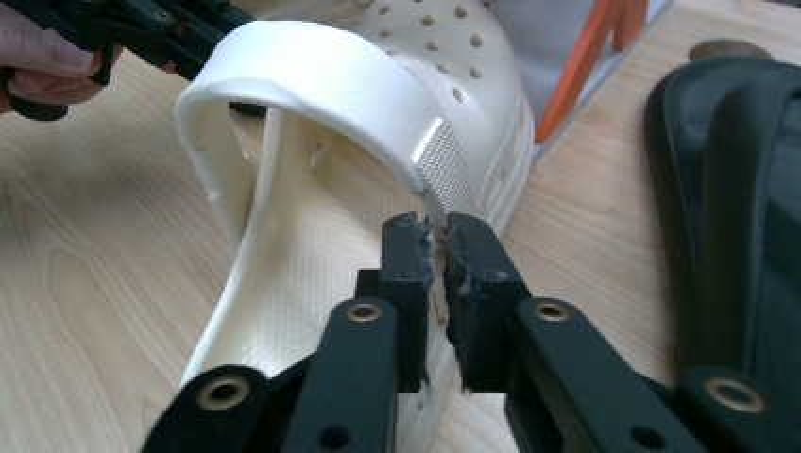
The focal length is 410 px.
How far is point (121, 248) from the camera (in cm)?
24.0
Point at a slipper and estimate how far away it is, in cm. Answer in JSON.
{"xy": [399, 121], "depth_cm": 10.4}
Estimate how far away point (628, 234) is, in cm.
20.4
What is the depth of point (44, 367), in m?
0.20
